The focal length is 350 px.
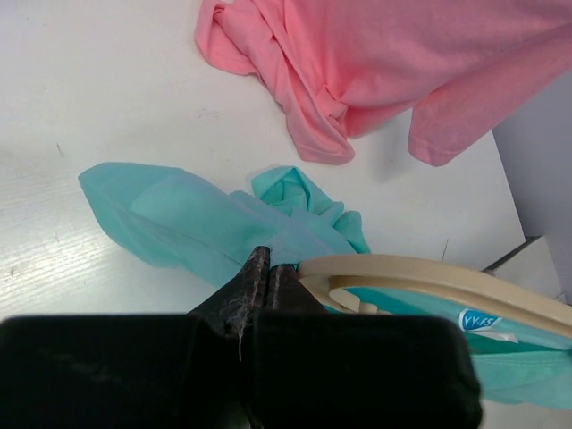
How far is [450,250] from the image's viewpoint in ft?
2.02

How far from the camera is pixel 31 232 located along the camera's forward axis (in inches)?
14.18

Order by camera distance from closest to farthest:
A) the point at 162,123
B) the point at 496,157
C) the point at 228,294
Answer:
1. the point at 228,294
2. the point at 162,123
3. the point at 496,157

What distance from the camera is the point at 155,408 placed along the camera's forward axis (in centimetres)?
3.1

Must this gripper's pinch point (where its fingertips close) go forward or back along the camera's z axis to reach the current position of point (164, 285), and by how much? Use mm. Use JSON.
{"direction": "forward", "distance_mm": 261}

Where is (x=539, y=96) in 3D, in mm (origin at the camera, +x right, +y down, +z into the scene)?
(473, -225, 647)

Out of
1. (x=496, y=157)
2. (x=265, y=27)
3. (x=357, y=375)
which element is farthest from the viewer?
(x=496, y=157)

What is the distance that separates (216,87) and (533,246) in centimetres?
68.7

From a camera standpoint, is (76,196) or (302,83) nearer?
(76,196)

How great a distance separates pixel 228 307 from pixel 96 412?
0.06 metres

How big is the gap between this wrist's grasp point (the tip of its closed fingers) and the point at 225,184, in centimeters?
31.8

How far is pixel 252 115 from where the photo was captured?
47.9cm

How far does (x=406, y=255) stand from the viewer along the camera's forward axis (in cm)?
57.3

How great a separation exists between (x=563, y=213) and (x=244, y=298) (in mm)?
811

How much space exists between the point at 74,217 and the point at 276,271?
0.35m

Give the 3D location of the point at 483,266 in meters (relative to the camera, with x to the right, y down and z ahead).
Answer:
(0.368, 0.091, 0.650)

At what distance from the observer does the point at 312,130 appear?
1.574 feet

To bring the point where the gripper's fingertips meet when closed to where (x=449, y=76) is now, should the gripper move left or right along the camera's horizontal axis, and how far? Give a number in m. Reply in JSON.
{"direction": "right", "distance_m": 0.175}

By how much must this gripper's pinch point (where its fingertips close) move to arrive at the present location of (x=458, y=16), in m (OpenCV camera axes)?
(0.167, -0.204, 0.174)

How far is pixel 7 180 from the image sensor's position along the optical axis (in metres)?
0.36

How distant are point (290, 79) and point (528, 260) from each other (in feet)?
1.97

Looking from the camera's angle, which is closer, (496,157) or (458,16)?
(458,16)

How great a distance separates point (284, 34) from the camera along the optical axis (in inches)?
18.35

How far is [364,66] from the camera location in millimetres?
439

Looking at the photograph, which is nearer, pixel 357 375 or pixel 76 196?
pixel 357 375

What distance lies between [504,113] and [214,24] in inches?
14.34

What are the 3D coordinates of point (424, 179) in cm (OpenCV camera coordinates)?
(24.1, -6.7, 60.7)
